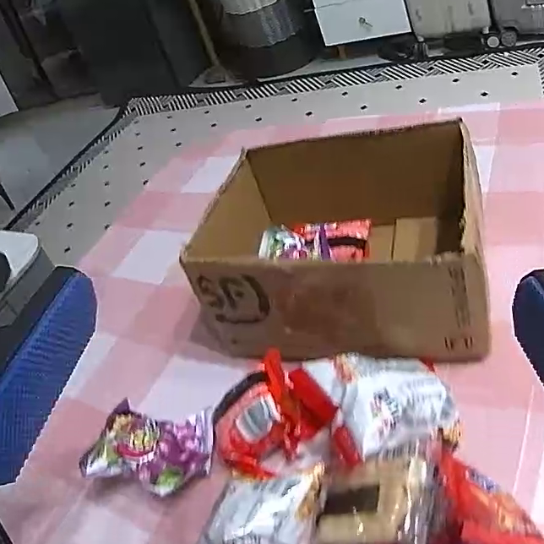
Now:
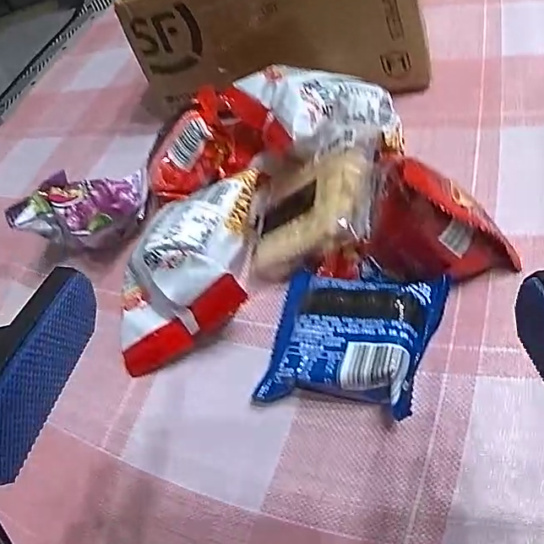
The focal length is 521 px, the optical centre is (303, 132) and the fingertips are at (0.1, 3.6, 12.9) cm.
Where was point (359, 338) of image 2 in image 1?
out of view
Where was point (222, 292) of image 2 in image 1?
out of view
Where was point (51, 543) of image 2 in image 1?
out of view
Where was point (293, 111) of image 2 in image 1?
[363, 425]
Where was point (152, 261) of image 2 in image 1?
out of view
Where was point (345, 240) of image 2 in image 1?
out of view
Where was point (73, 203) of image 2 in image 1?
[143, 459]
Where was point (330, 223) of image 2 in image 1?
[390, 532]
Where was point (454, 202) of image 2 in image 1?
[499, 528]
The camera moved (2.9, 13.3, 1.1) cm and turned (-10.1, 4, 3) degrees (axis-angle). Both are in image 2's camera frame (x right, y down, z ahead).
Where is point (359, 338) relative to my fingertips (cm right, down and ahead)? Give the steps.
In image 1: out of view, so can't triangulate
Estimated depth ≈ 21.8 cm
Right of the camera ≈ 2.5 cm
Down from the camera ≈ 9.1 cm
Offset = (right, down, depth) - fingertips = (2.5, 9.1, 21.8) - (0.1, 3.6, 12.9) = (2.4, 5.5, 8.9) cm
Between the fingers? no
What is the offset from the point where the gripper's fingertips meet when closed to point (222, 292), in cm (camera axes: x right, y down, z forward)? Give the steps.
In image 1: out of view, so can't triangulate
Estimated depth ≈ 24.4 cm
Right of the camera ≈ -3.9 cm
Down from the camera ≈ 7.8 cm
Offset = (right, down, depth) - fingertips = (-3.9, 7.8, 24.4) - (0.1, 3.6, 12.9) = (-4.0, 4.2, 11.5) cm
Between the fingers? no
